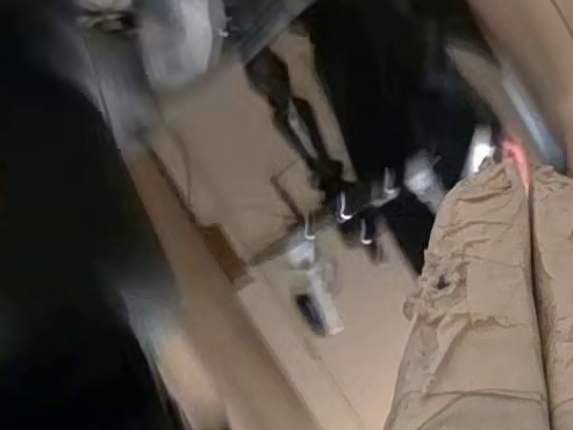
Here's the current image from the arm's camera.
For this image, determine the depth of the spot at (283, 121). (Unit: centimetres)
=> The camera is 60.8 cm from the spot at (283, 121).
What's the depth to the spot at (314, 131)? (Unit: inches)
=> Looks like 23.8 in.
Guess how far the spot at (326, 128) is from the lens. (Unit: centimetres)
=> Approximately 60.3 cm.
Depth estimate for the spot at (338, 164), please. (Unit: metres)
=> About 0.604 m from the camera.
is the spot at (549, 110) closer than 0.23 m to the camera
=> no
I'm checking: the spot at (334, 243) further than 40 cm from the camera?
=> yes
